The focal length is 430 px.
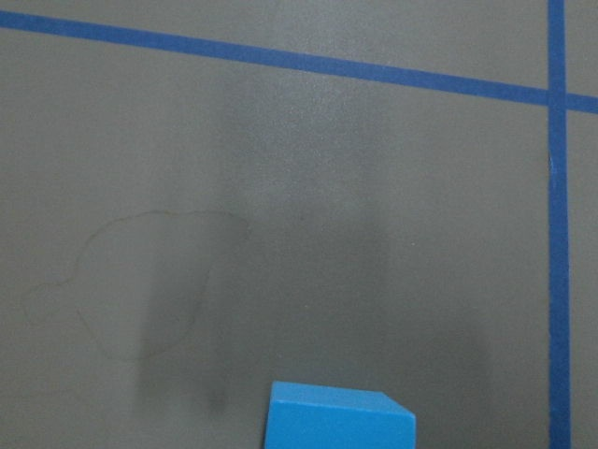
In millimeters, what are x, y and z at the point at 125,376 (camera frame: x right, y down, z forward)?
(-67, 59, 167)

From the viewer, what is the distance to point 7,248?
17.3 cm

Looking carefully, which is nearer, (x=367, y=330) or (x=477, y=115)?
(x=367, y=330)

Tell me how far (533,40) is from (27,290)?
0.26 meters

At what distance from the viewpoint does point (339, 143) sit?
0.20m

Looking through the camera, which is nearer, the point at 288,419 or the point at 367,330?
the point at 288,419

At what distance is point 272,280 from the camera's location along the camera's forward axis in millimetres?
179

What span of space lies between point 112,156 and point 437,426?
175 millimetres

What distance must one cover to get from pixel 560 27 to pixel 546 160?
2.90 inches

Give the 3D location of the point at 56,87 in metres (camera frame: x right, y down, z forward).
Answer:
(-0.106, -0.059, 0.189)

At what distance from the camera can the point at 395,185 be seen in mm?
193

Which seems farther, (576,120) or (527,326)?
(576,120)

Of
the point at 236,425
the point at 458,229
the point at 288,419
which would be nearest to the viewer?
the point at 288,419

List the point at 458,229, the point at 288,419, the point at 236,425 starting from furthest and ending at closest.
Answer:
the point at 458,229 → the point at 236,425 → the point at 288,419

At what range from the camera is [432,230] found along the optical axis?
19.0 cm

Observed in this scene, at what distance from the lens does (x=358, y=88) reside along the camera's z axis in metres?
0.20

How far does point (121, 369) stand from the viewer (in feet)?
0.55

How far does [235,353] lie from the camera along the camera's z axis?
17.2 centimetres

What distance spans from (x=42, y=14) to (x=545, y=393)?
27.6 cm

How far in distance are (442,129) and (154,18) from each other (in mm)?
143

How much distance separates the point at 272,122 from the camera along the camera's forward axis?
194 millimetres

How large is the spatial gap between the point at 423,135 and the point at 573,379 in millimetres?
123

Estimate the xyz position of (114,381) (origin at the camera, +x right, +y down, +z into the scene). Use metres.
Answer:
(-0.071, 0.061, 0.166)
